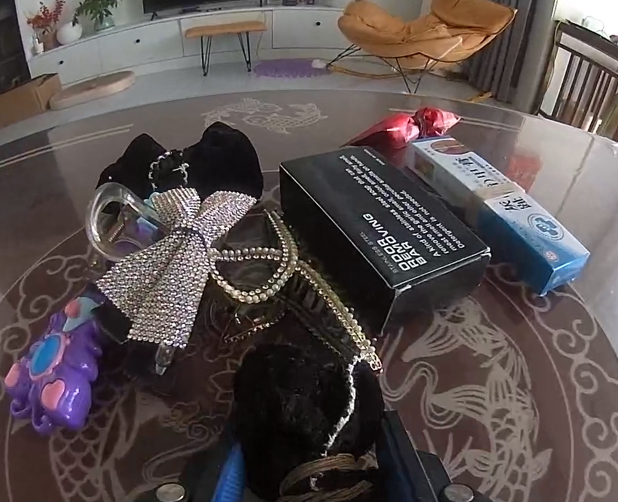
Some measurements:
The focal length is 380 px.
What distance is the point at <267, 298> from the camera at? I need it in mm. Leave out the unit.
155

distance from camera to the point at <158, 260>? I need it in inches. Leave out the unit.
5.0

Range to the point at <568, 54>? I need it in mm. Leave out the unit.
1582

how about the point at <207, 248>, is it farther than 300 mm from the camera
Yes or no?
no

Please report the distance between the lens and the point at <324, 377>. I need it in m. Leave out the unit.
0.107

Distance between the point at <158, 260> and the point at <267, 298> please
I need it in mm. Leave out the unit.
49

